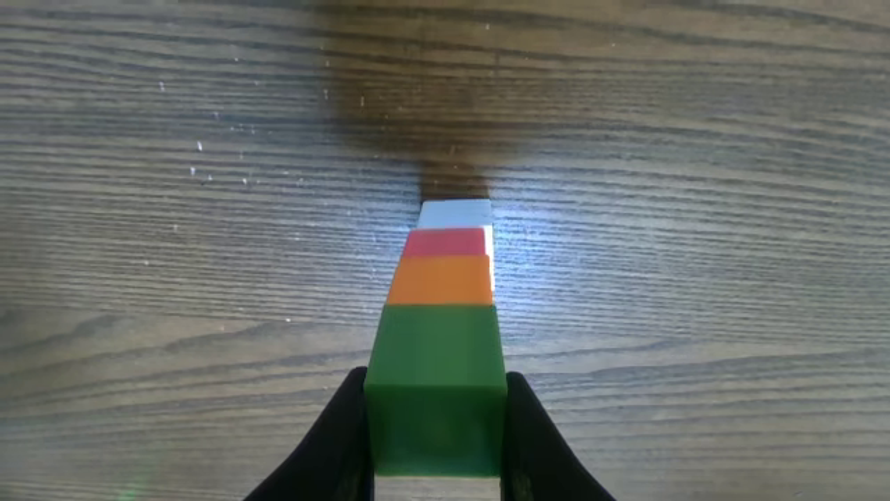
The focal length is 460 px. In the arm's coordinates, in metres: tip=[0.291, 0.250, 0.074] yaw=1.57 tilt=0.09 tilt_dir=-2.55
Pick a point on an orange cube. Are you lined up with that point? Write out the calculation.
Orange cube: pixel (441, 280)
Where the gripper would land: (444, 395)
Gap right in the picture: about -0.003 m
Gap up in the picture: about 0.015 m
Picture right, in the arm's axes = (cos(yaw), sin(yaw)) = (cos(1.57), sin(1.57)) = (0.001, 1.000)
Picture up, in the arm's axes = (-sin(yaw), cos(yaw)) = (-1.000, 0.001)
Move = gap right * picture right + gap up * picture up = -0.003 * (0.001, 1.000) + 0.015 * (-1.000, 0.001) = (-0.015, -0.003) m
Target = tip + move = (0.291, 0.250) + (-0.015, -0.003) = (0.276, 0.247) m
Length of the move = sqrt((-0.015)^2 + (-0.003)^2) = 0.015 m
Lined up (within 0.02 m)? 0.015 < 0.02, so yes
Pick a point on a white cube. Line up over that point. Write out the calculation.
White cube: pixel (458, 213)
Where the gripper would land: (444, 395)
Gap right in the picture: about 0.000 m
Gap up in the picture: about 0.016 m
Picture right, in the arm's axes = (cos(yaw), sin(yaw)) = (cos(1.57), sin(1.57)) = (0.001, 1.000)
Picture up, in the arm's axes = (-sin(yaw), cos(yaw)) = (-1.000, 0.001)
Move = gap right * picture right + gap up * picture up = 0.000 * (0.001, 1.000) + 0.016 * (-1.000, 0.001) = (-0.016, 0.000) m
Target = tip + move = (0.291, 0.250) + (-0.016, 0.000) = (0.275, 0.250) m
Length of the move = sqrt((-0.016)^2 + 0.000^2) = 0.016 m
Lined up to begin with (within 0.02 m)? 0.016 < 0.02, so yes
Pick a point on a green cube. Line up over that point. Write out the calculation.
Green cube: pixel (434, 350)
Where the gripper would land: (444, 395)
Gap right in the picture: about -0.002 m
Gap up in the picture: about 0.012 m
Picture right, in the arm's axes = (cos(yaw), sin(yaw)) = (cos(1.57), sin(1.57)) = (0.001, 1.000)
Picture up, in the arm's axes = (-sin(yaw), cos(yaw)) = (-1.000, 0.001)
Move = gap right * picture right + gap up * picture up = -0.002 * (0.001, 1.000) + 0.012 * (-1.000, 0.001) = (-0.012, -0.002) m
Target = tip + move = (0.291, 0.250) + (-0.012, -0.002) = (0.279, 0.248) m
Length of the move = sqrt((-0.012)^2 + (-0.002)^2) = 0.012 m
Lined up to begin with (within 0.02 m)? 0.012 < 0.02, so yes
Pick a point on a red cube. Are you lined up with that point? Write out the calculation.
Red cube: pixel (448, 242)
Where the gripper would land: (444, 395)
Gap right in the picture: about -0.002 m
Gap up in the picture: about 0.016 m
Picture right, in the arm's axes = (cos(yaw), sin(yaw)) = (cos(1.57), sin(1.57)) = (0.001, 1.000)
Picture up, in the arm's axes = (-sin(yaw), cos(yaw)) = (-1.000, 0.001)
Move = gap right * picture right + gap up * picture up = -0.002 * (0.001, 1.000) + 0.016 * (-1.000, 0.001) = (-0.016, -0.002) m
Target = tip + move = (0.291, 0.250) + (-0.016, -0.002) = (0.275, 0.248) m
Length of the move = sqrt((-0.016)^2 + (-0.002)^2) = 0.016 m
Lined up (within 0.02 m)? 0.016 < 0.02, so yes
